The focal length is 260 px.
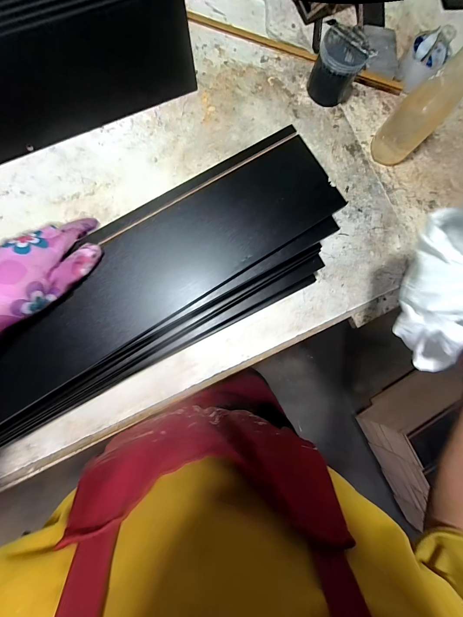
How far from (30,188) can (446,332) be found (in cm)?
63.4

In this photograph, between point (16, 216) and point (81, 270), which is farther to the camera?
point (16, 216)

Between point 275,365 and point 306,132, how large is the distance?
1.071 meters

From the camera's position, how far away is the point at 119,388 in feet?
1.334

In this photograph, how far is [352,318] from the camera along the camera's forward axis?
1.599 ft

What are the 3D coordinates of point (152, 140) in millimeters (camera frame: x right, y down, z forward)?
(-141, -302, 467)

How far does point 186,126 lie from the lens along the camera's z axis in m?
0.479

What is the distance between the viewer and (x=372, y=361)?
1.348 m

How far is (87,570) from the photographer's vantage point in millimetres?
150

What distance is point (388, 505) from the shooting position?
1219 mm

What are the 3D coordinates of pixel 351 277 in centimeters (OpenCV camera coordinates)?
(22.1, -5.8, 48.0)

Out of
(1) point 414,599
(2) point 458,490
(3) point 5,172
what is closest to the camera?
(1) point 414,599

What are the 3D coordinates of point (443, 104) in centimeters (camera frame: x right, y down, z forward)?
(33.4, -32.1, 41.0)

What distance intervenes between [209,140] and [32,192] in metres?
0.316

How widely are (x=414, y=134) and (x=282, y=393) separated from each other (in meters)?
1.166

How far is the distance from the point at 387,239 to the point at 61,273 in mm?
536

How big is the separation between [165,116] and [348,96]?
383mm

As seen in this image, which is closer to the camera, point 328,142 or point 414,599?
point 414,599

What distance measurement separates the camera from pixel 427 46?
51.5cm

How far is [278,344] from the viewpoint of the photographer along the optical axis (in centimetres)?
44.6

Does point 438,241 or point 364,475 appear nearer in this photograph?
point 438,241

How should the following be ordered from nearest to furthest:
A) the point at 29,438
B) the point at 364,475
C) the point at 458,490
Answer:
1. the point at 458,490
2. the point at 29,438
3. the point at 364,475

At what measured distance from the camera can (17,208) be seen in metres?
0.428
